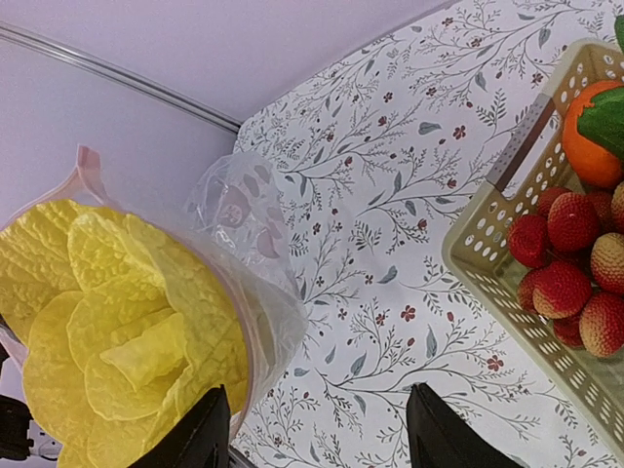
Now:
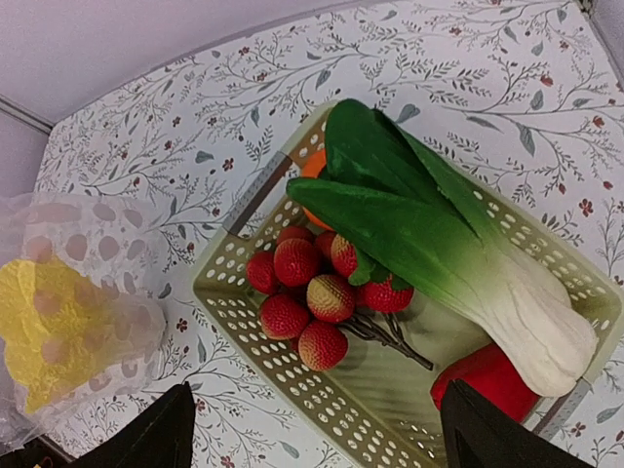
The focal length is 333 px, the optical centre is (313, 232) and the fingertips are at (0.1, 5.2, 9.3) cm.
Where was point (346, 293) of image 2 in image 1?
out of view
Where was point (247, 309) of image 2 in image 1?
[501, 289]
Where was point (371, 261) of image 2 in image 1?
out of view
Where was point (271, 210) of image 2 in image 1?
[533, 166]
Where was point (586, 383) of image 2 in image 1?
out of view
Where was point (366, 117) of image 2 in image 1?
out of view
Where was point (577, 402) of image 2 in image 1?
out of view
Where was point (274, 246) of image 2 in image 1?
[533, 211]
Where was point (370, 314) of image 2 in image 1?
out of view
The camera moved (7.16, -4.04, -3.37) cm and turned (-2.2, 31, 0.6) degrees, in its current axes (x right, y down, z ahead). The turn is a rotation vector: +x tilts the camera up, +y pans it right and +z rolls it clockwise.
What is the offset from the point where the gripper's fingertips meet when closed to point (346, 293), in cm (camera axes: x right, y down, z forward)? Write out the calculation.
In image 1: out of view, so can't triangulate
Depth by eye ≈ 24.1 cm
Right of the camera = (x - centre x) × depth / focal length = (346 - 313) × 24.1 / 333 = 2.4 cm
Down from the camera = (y - centre y) × depth / focal length = (293 - 232) × 24.1 / 333 = 4.4 cm
Offset = (right, down, depth) - fingertips = (2.4, 4.4, 24.1) - (0.1, 5.2, 9.3) = (2.3, -0.8, 14.8) cm
If I closed now, would that point be between the fingertips? no
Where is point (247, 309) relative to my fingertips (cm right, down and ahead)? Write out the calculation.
In image 1: (501, 289)
Lens distortion: too large to triangulate
Depth by eye ≈ 30.9 cm
Right of the camera ≈ -6.3 cm
Down from the camera ≈ 7.4 cm
Offset = (right, down, depth) - fingertips = (-6.3, 7.4, 30.9) - (0.1, 5.2, 9.3) = (-6.4, 2.2, 21.6) cm
If I closed now, would that point be between the fingertips? no
